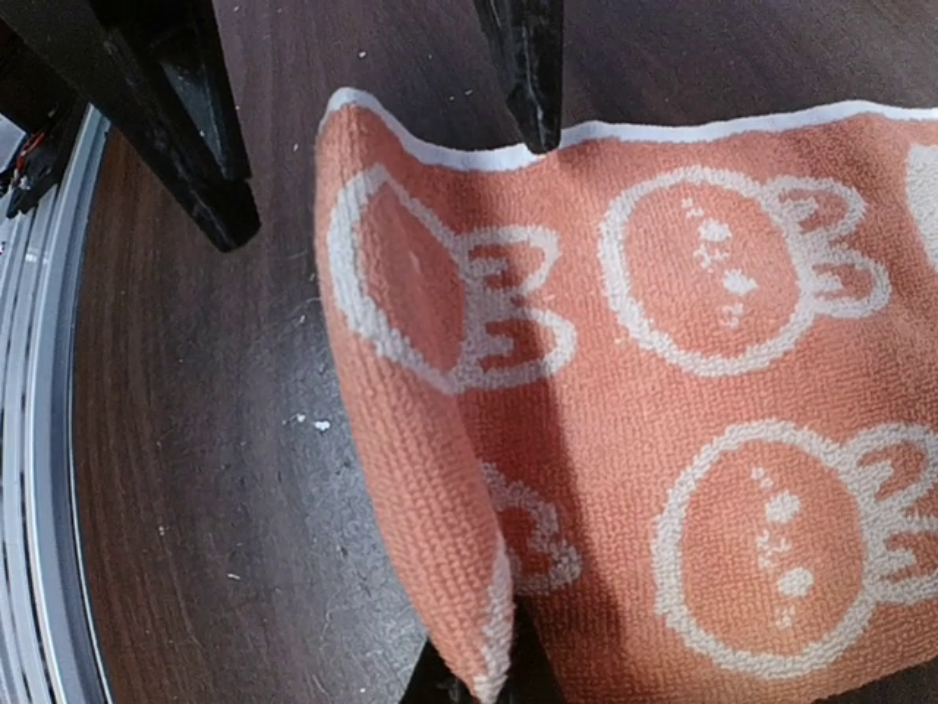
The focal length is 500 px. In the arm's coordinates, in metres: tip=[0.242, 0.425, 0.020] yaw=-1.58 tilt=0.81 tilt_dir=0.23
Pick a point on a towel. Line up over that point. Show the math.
Towel: pixel (704, 442)
Going straight down, the gripper lands at: (484, 615)
Offset right in the image: about 0.045 m
Offset up in the image: about 0.031 m
Image right, in the arm's axes = (cos(yaw), sin(yaw)) = (cos(-1.58), sin(-1.58)) = (-0.009, -1.000)
Image up, in the arm's axes = (-sin(yaw), cos(yaw)) = (1.000, -0.009)
Move = offset right * image right + offset up * image up = 0.045 * (-0.009, -1.000) + 0.031 * (1.000, -0.009) = (0.031, -0.045) m
Target = tip + move = (0.242, 0.425) + (0.031, -0.045) = (0.273, 0.380) m
Length of the move = sqrt(0.031^2 + (-0.045)^2) = 0.055 m
Lined up before the move (within 0.02 m)? 0.055 >= 0.02, so no
